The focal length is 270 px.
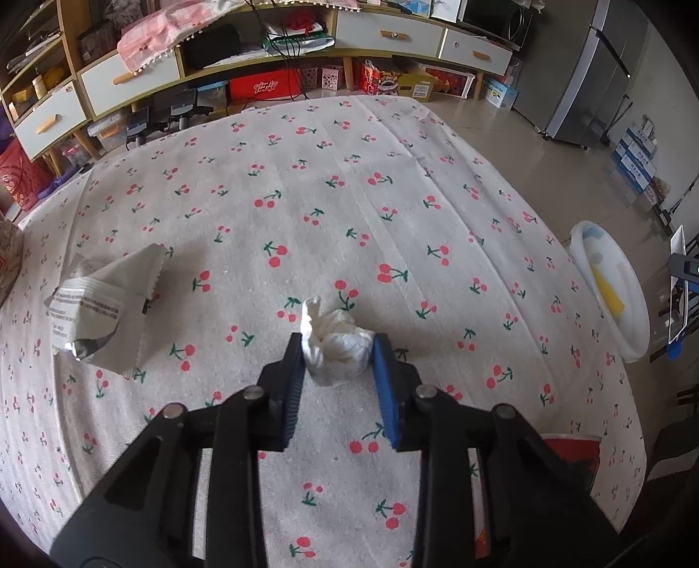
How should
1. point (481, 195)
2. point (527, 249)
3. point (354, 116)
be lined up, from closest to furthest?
point (527, 249), point (481, 195), point (354, 116)

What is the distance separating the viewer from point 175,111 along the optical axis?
653 mm

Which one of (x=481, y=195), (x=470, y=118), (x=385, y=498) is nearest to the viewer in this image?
(x=385, y=498)

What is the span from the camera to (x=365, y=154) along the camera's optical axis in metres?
0.199

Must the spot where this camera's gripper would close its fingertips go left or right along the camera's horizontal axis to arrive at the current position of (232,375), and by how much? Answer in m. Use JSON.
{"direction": "left", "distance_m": 0.051}

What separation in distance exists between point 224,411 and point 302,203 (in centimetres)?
13.4

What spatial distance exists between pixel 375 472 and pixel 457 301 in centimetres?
10.1

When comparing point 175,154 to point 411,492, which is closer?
point 411,492

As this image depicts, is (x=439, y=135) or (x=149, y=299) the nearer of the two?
(x=149, y=299)

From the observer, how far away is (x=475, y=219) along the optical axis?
0.176 metres

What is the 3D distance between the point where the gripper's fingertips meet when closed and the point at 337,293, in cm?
2.7

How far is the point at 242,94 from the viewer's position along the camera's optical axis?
0.813 m

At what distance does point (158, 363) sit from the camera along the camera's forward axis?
114 millimetres

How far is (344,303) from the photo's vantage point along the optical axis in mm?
139

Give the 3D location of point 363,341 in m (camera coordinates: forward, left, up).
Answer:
(0.111, -0.011, -0.028)

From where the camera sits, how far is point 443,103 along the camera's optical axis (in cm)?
99.6

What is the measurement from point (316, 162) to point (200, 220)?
3.72 inches

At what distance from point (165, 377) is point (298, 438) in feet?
0.246

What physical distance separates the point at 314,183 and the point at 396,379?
138 mm

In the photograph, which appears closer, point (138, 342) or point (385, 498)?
point (385, 498)

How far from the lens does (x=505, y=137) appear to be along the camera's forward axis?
3.021 ft

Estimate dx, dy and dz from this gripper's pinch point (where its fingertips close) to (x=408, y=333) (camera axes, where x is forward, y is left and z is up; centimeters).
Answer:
(0.2, -3.6, 0.5)

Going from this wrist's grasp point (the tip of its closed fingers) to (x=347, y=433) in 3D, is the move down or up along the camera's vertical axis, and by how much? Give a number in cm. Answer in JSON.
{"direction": "down", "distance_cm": 3.7}

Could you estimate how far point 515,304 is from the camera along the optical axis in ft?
0.471

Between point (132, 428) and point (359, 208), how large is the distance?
0.630 ft

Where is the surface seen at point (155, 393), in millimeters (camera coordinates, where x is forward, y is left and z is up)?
(106, 95, -62)

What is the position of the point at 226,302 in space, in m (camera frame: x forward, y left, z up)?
(0.134, 0.059, -0.015)
